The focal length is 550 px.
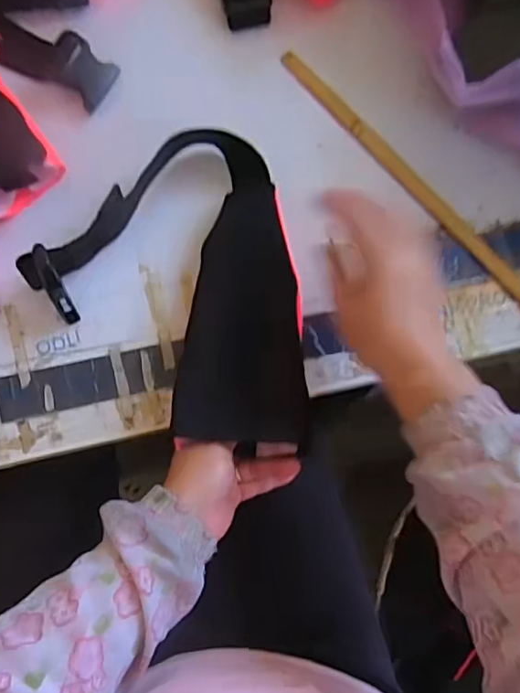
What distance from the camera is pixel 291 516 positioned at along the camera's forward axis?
21.95 inches

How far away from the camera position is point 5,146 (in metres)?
0.470

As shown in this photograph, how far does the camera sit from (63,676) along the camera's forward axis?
298 mm

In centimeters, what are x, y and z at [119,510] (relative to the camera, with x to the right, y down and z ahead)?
(-10.2, 12.1, 37.3)

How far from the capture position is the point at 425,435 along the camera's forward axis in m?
0.371

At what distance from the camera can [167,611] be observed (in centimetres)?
35.9

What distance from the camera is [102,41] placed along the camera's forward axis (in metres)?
0.561

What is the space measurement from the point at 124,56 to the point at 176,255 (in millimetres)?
197

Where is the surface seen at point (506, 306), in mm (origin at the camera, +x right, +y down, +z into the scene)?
(217, -24, 527)

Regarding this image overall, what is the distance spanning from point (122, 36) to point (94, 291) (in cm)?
24.2

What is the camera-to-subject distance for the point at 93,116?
549 mm

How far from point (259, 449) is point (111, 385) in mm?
137

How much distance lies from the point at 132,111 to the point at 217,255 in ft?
0.570

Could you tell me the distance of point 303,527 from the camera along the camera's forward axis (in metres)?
0.553

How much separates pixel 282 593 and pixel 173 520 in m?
0.212

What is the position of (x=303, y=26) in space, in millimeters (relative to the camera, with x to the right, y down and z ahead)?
(35, -276, 581)

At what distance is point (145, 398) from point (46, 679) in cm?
23.5

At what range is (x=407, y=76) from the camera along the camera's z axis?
1.845ft
